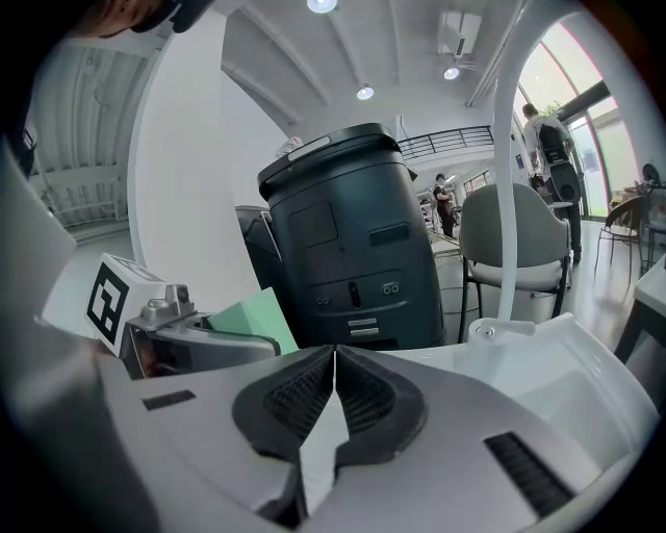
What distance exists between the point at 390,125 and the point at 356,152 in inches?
249.35

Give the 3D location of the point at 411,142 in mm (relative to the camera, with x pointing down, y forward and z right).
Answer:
(-4260, 4201, 2609)

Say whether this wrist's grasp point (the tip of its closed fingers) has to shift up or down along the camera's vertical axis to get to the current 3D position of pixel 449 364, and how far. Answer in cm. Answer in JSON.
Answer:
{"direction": "down", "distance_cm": 11.5}

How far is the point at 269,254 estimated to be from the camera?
32.51 inches

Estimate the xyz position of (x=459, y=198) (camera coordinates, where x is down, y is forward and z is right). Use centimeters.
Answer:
(-265.1, 483.6, 479.8)

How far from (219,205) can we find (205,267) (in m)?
0.16

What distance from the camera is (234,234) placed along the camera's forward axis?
13.96 inches

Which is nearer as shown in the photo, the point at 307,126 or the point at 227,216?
the point at 227,216

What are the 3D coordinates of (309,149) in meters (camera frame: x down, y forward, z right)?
(-0.322, 0.368, -0.069)

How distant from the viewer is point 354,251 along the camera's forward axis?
1.522 ft

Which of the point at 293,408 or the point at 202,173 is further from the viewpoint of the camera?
the point at 202,173

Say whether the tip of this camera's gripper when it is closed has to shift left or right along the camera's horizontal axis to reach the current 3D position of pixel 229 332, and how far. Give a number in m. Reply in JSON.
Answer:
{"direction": "left", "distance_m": 0.077}

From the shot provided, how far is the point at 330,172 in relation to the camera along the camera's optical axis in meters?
0.43

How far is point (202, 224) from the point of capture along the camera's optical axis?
27.6cm

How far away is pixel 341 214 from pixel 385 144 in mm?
251

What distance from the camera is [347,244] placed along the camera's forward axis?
1.523 feet

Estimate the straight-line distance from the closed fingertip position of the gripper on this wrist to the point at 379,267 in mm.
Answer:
382

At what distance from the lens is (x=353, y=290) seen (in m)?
0.49

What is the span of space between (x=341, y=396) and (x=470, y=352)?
0.18 m

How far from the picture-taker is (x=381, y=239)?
44.1cm

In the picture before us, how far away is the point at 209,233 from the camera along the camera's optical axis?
0.956ft

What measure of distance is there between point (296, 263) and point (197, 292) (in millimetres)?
327

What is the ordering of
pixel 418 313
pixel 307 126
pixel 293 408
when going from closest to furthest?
pixel 293 408, pixel 418 313, pixel 307 126

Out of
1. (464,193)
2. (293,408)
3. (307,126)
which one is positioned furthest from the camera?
(464,193)

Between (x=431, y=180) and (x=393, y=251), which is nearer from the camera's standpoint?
(x=393, y=251)

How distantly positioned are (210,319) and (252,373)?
0.07 metres

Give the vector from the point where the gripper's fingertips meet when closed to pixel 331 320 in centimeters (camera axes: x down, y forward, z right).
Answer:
(13.6, 43.5, -0.6)
